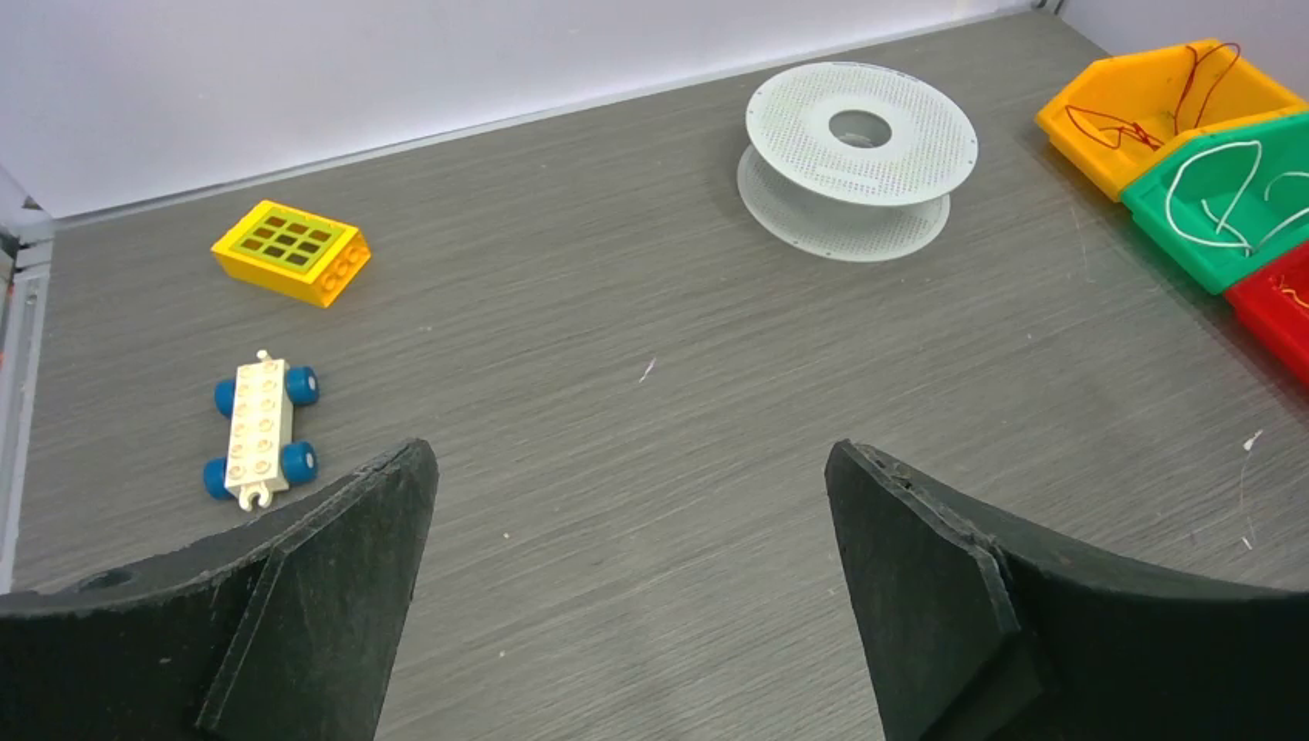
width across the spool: 6.9 inches.
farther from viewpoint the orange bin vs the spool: The orange bin.
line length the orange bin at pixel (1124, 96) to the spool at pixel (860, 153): 12.5 inches.
